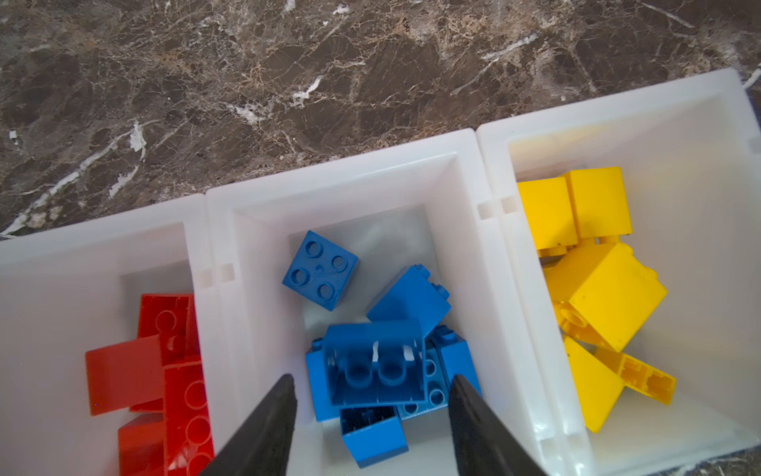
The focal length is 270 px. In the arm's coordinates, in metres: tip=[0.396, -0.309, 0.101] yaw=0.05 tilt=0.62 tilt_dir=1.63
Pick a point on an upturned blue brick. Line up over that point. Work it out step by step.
Upturned blue brick: at (375, 362)
Spot straight below the gripper: (369, 363)
Offset right in the picture ≈ 0.003 m
Offset up in the picture ≈ 0.000 m
Picture right, in the arm's axes = (cos(yaw), sin(yaw)) = (cos(0.05), sin(0.05)) = (0.999, 0.050)
Picture up, in the arm's axes = (-sin(yaw), cos(yaw)) = (-0.050, 0.999)
Move = offset right × picture right + offset up × picture up = 0.003 × (0.999, 0.050) + 0.000 × (-0.050, 0.999) = (0.003, 0.000) m
Target = tip + move = (0.396, -0.309) + (0.003, 0.000) = (0.399, -0.309) m
Length of the move = √(0.003² + 0.000²) = 0.003 m
Already lined up (within 0.02 m)? 0.003 < 0.02, so yes
